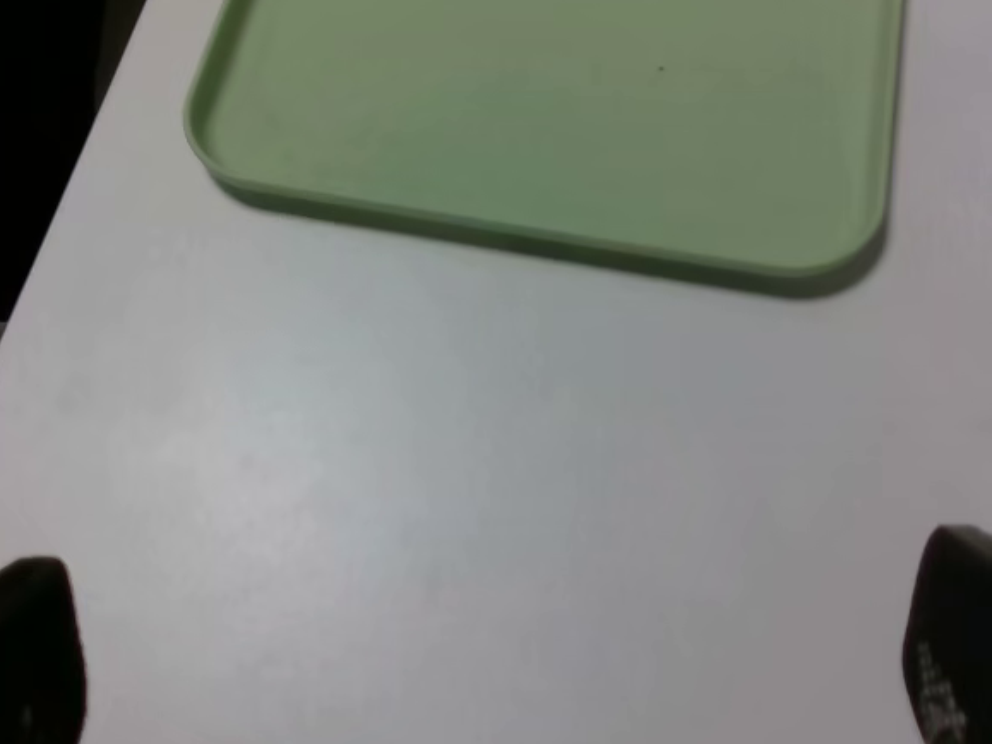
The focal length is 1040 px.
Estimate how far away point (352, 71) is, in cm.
41.4
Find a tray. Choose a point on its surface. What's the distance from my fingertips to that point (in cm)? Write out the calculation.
Where the fingertips would meet: at (482, 619), depth ≈ 12.4 cm
Tray: at (633, 107), depth ≈ 40.0 cm
Forward = object depth - fingertip depth = 40.0 - 12.4 = 27.6 cm
Right of the fingertips ≈ 6.5 cm
Down from the fingertips ≈ -13.0 cm
Straight-line distance = √(forward² + right² + down²) = √(27.6² + 6.5² + (-13.0)²) = 31.2 cm
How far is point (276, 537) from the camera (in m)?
0.343
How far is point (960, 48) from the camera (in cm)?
40.3
